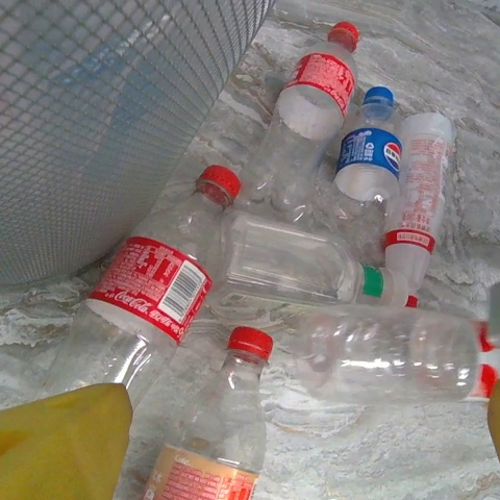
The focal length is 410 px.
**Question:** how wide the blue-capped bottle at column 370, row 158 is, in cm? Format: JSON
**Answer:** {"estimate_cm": 5.5}

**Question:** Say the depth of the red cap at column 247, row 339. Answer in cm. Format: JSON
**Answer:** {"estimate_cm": 27.2}

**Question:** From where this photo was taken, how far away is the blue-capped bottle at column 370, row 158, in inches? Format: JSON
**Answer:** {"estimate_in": 14.0}

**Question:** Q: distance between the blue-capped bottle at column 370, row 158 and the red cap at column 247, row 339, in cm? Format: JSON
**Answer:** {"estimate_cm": 18.8}

